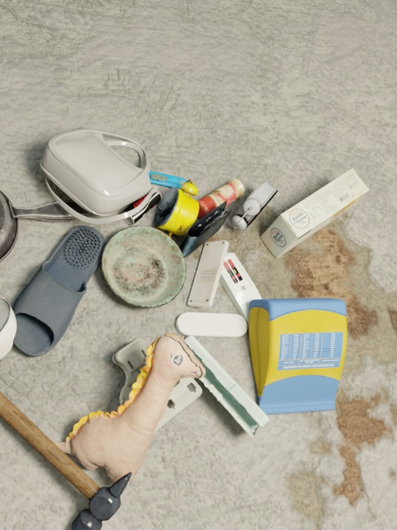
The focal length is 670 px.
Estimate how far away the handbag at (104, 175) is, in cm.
124.8
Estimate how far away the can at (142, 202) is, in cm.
127.2
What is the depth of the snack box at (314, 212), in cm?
132.4
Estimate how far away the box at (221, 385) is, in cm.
116.9
